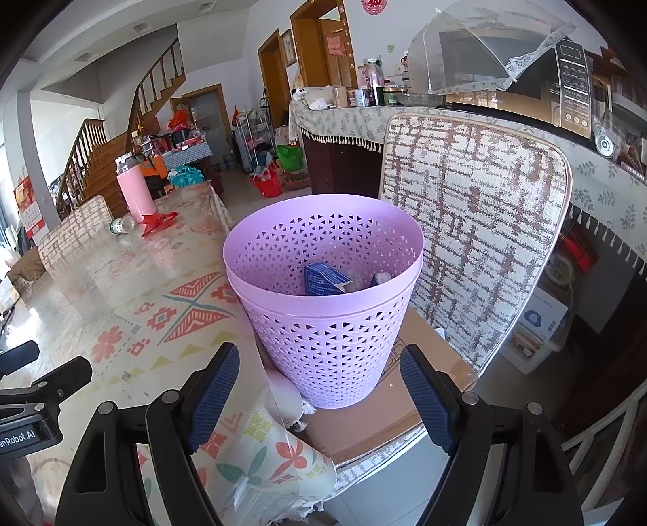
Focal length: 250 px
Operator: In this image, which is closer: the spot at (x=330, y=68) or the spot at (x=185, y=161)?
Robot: spot at (x=330, y=68)
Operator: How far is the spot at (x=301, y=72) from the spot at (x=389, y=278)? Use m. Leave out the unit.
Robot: 2.80
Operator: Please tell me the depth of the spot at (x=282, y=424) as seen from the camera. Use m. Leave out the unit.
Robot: 0.15
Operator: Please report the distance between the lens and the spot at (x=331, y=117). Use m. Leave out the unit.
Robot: 1.11
